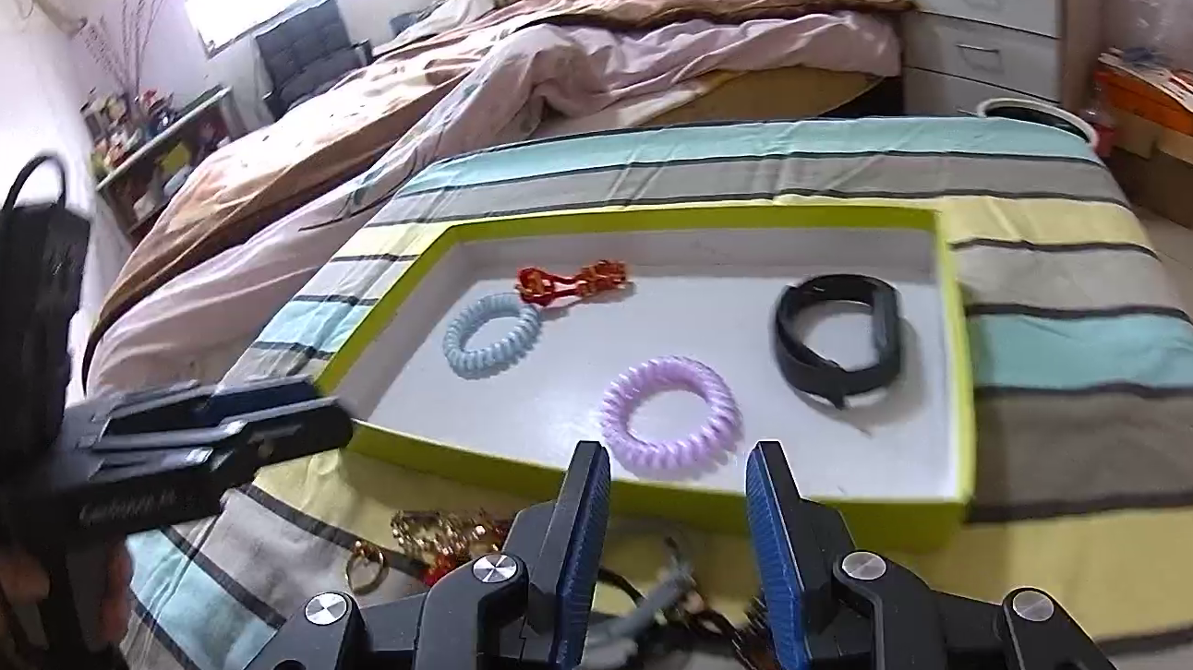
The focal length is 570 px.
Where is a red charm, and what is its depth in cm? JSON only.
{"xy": [536, 287], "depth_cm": 28.5}
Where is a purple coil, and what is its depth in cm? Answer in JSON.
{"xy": [659, 375], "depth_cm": 23.6}
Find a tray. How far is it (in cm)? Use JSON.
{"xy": [711, 270], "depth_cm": 28.9}
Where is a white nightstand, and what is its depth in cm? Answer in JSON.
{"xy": [1003, 20], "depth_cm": 87.3}
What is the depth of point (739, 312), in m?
0.262
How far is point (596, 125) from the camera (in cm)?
84.5
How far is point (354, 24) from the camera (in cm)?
222.9
